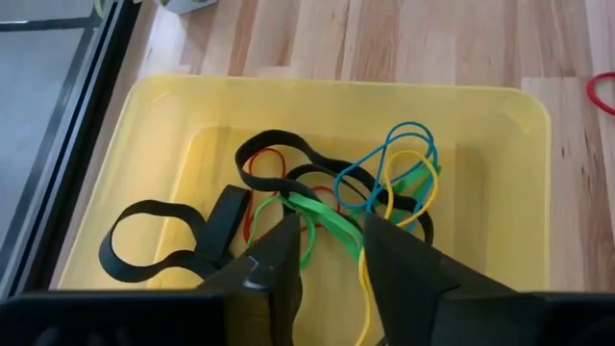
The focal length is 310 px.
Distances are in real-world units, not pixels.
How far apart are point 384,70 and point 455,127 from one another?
0.255 feet

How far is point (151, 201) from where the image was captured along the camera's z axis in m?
0.226

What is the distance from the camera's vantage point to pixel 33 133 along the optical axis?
159.4 cm

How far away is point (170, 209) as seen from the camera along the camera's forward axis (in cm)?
23.2

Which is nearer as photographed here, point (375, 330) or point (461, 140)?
point (375, 330)

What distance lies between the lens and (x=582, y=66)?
215 millimetres

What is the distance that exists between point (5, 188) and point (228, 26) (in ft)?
6.237

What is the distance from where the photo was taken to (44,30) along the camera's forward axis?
181.2cm

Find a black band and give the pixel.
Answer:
(154, 244)

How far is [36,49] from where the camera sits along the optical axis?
1778 mm

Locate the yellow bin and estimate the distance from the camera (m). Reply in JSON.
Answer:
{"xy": [500, 183], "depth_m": 0.205}

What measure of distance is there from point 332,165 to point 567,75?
17.6 centimetres

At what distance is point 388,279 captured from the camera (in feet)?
0.270

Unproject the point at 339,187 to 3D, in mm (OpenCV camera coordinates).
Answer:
(22, 9, 226)

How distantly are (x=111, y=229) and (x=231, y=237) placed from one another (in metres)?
0.076

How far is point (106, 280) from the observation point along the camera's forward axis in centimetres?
20.7

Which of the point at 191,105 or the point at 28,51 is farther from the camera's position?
the point at 28,51

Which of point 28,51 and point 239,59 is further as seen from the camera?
point 28,51

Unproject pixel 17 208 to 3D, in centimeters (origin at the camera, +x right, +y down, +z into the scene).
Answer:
(-139.9, 15.6, 147.4)
